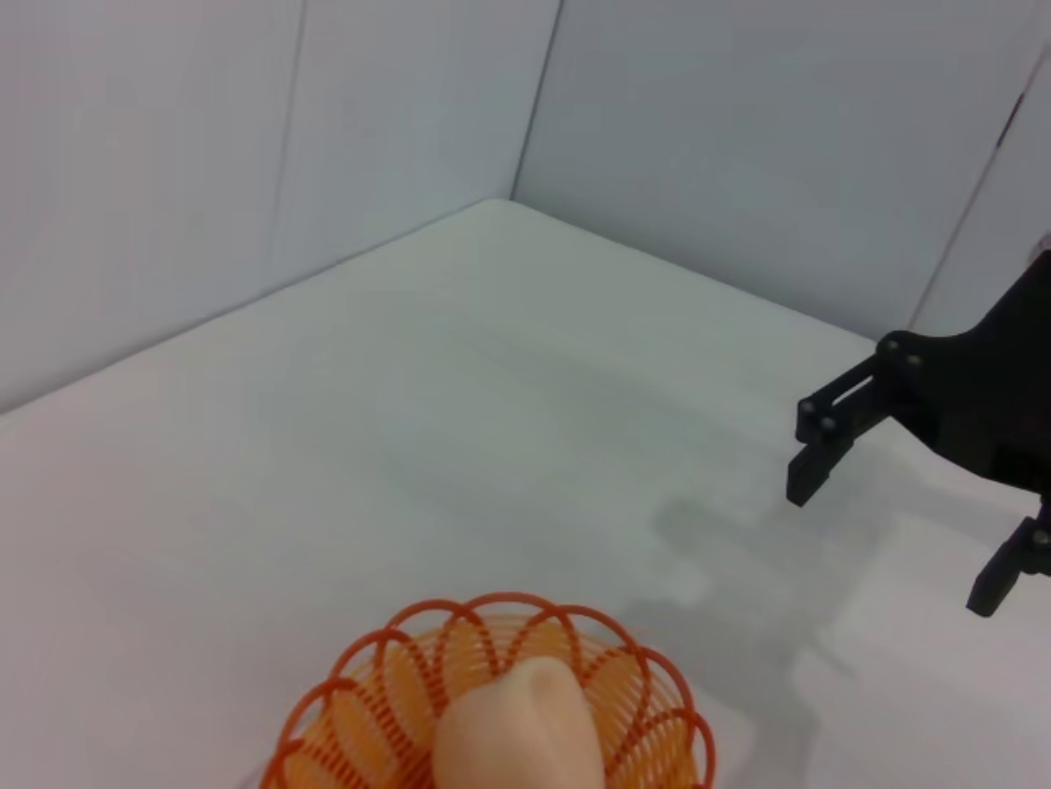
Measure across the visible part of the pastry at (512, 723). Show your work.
Physical span ≈ 5.1 cm
Edges: (436, 723), (595, 723)
Span in the image = 595 − 436 = 159 px
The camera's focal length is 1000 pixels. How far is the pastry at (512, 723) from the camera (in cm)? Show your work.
Distance = focal length × physical span / span in the image = 1000 × 5.1 / 159 = 32.1 cm
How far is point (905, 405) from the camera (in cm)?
36.1
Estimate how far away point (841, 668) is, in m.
0.479
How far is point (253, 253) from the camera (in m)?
0.615
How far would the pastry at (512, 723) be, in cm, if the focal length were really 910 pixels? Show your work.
Distance = focal length × physical span / span in the image = 910 × 5.1 / 159 = 29.2 cm
